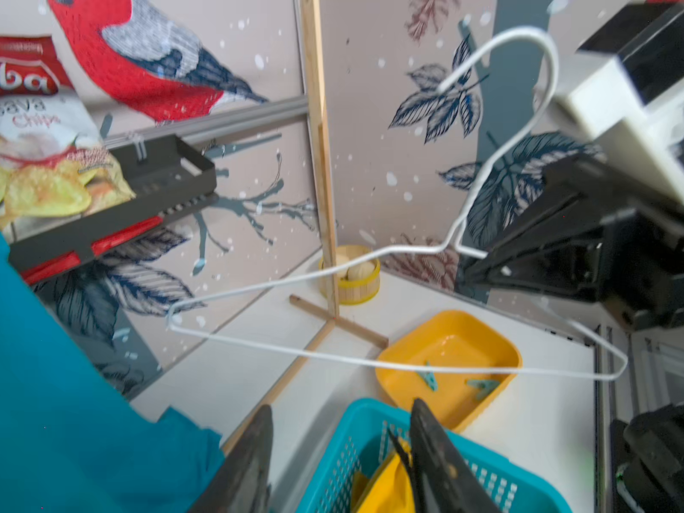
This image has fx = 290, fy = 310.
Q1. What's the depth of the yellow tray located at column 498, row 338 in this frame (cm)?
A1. 54.8 cm.

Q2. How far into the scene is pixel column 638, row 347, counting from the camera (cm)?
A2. 58.4 cm.

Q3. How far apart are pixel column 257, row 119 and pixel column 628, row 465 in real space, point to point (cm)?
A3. 82.2 cm.

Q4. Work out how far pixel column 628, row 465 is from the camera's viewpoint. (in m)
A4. 0.405 m.

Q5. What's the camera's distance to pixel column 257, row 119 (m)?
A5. 0.620 m.

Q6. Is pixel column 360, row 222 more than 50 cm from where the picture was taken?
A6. Yes.

